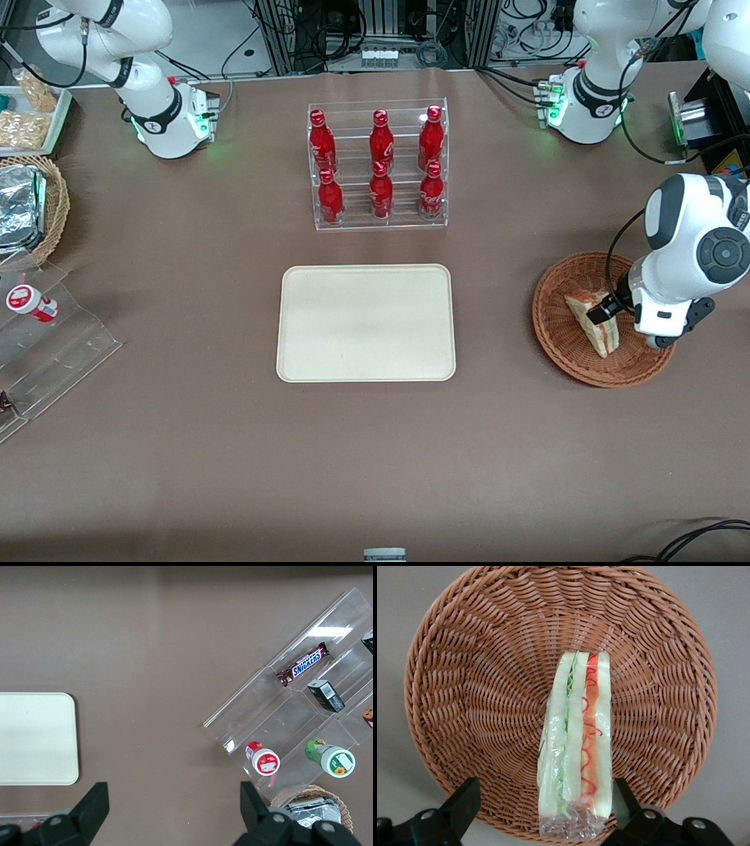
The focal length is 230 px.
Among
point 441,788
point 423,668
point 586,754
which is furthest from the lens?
point 441,788

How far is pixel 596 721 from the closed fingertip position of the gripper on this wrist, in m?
0.057

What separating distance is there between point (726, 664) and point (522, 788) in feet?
0.882

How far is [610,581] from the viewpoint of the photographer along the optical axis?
0.595 ft

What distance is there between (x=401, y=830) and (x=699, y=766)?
22.8 centimetres

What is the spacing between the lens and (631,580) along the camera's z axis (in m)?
0.172

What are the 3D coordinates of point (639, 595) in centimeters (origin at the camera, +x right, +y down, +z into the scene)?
(6.0, -9.2, 18.1)

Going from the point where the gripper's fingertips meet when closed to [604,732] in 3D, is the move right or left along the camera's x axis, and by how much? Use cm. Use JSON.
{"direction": "right", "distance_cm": 4.2}

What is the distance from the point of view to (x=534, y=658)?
24.1 cm

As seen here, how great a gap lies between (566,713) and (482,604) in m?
0.128

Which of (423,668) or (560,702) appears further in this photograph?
(423,668)

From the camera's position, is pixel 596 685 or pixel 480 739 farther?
pixel 480 739

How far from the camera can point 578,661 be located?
0.666 feet

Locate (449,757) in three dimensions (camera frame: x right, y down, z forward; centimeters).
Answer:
(-12.8, 5.4, 25.0)

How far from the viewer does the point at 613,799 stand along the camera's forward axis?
146 millimetres

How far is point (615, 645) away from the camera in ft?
0.748

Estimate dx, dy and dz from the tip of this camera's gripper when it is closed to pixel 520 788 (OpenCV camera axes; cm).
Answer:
(-4.3, 4.7, 11.8)

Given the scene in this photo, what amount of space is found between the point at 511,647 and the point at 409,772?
240 mm

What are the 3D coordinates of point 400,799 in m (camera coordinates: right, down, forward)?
(-0.245, 0.134, 0.335)

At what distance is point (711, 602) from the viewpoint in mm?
218

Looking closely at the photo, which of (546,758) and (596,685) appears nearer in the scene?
(546,758)

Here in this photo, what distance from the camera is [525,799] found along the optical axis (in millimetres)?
276

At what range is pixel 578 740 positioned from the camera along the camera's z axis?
0.162 metres

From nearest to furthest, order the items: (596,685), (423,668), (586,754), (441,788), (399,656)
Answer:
(586,754), (596,685), (423,668), (441,788), (399,656)

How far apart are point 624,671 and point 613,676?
1.2cm

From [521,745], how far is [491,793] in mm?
66

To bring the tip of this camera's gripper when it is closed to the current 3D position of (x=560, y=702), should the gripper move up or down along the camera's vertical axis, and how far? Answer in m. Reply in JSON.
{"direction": "up", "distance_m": 0.058}
